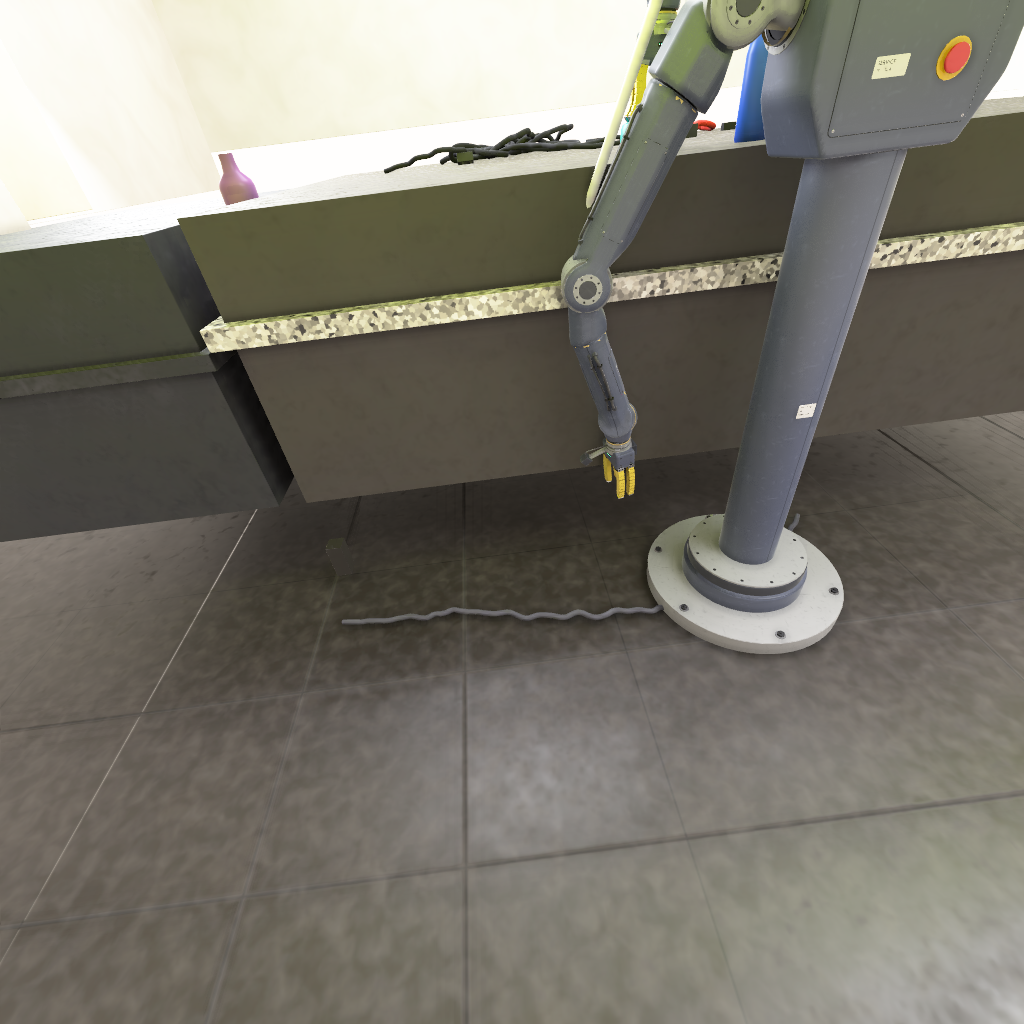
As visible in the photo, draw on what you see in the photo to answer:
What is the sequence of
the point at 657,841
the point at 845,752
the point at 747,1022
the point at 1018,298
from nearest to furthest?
the point at 747,1022 → the point at 657,841 → the point at 845,752 → the point at 1018,298

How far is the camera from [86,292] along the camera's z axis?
1023mm

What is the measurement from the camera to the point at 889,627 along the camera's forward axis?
129.2 cm

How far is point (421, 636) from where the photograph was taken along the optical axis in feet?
4.672

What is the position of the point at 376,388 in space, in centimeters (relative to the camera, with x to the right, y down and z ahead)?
(-34.3, -31.2, 120.5)

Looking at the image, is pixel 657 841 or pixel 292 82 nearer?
pixel 657 841

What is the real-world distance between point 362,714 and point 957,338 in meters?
1.845

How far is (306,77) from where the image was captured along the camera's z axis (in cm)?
384.1

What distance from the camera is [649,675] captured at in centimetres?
125.0

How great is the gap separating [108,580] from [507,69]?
467.2 cm

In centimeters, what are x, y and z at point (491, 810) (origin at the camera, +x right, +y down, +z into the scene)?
(-4.5, 64.9, 103.5)

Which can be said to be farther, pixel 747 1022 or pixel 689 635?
pixel 689 635

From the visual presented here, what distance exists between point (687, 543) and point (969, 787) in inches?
31.19

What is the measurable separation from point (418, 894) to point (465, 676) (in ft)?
1.572

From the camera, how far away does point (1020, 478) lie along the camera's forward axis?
1715 mm

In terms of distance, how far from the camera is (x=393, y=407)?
1240 mm

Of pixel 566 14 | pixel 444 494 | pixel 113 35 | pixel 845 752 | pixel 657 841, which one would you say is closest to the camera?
pixel 657 841

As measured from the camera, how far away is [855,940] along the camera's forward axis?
0.820 meters

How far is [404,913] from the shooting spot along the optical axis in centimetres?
91.0

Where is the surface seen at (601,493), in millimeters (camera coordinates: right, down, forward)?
(356, -74, 1892)

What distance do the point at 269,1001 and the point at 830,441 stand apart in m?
2.428

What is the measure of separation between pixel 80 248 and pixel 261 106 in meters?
4.237

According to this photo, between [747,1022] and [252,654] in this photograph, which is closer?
[747,1022]
